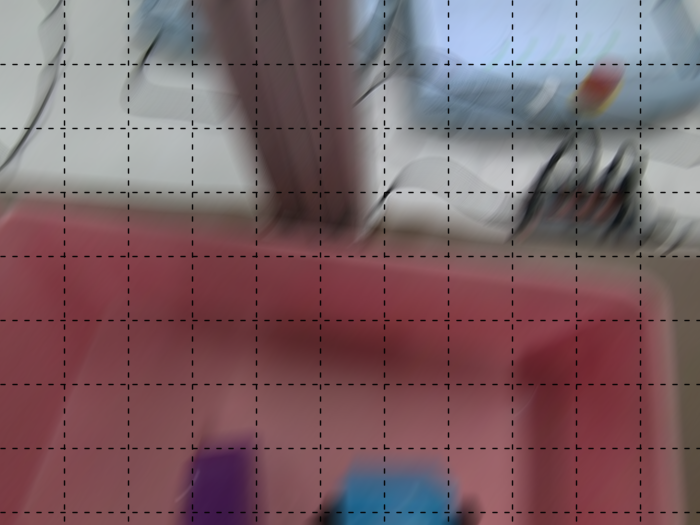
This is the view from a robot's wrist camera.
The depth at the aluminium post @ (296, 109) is 24 cm.
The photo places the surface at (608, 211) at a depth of 44 cm.
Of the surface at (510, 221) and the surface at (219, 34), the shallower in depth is the surface at (219, 34).
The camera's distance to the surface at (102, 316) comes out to 34 cm.
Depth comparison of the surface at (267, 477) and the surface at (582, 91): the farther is the surface at (582, 91).
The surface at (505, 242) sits 35 cm from the camera.
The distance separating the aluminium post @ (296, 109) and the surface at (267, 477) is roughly 20 cm.
